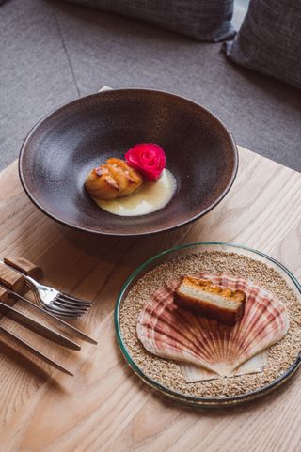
**The dark ceramic bowl at pixel 117,134: how long (cm)? Digits only.**
24.3

**If you measured the brown glazed bowl rim at pixel 121,233 with a tape, what would you get along its longest side (cm)? Digits only.**
23.5

**What is the distance between the camera and the scallop shell at pixel 209,333 (cm)? Digits only.**
79.7

**What is the maximum extent of the white sauce puree at pixel 143,197 (cm)? Digits only.**
8.4

